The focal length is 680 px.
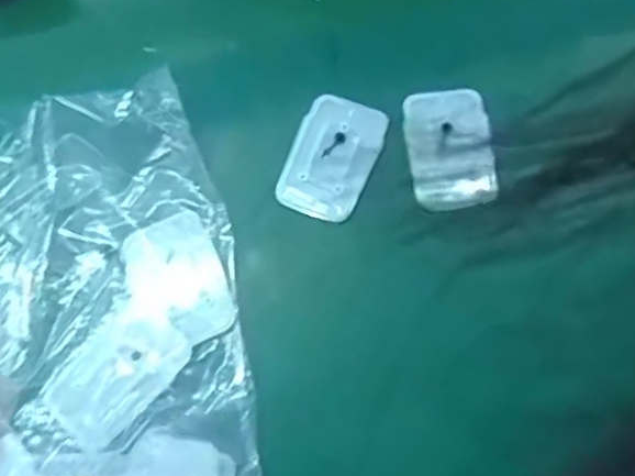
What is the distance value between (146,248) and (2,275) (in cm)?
7.4

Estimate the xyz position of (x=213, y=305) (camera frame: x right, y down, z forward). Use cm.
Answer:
(-5.3, 3.4, 35.4)

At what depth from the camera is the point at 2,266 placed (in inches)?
14.39

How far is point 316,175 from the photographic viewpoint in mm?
373

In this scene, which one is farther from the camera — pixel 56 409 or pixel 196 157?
pixel 196 157

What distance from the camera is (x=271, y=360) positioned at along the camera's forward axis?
34.7cm

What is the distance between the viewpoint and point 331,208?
0.366 m

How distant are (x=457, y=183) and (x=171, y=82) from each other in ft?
0.536

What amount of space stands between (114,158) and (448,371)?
0.683 ft

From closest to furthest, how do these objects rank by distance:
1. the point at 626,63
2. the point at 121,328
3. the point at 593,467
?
the point at 593,467, the point at 121,328, the point at 626,63

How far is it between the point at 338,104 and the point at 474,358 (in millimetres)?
156

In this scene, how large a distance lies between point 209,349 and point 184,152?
0.351ft

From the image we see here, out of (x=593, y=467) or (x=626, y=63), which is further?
(x=626, y=63)

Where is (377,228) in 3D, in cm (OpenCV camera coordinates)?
(3.2, -0.5, 36.4)

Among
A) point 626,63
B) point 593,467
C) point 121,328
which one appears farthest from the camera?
point 626,63

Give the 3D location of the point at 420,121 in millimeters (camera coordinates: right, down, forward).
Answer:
(57, -65, 377)

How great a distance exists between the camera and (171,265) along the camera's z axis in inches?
14.28

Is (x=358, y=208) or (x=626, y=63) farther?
(x=626, y=63)

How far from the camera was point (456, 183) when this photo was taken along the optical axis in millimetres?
362

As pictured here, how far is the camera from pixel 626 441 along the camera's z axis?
12.51 inches

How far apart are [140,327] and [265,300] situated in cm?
6.4

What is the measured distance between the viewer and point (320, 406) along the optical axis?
340 millimetres

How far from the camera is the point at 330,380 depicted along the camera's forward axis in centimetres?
34.4
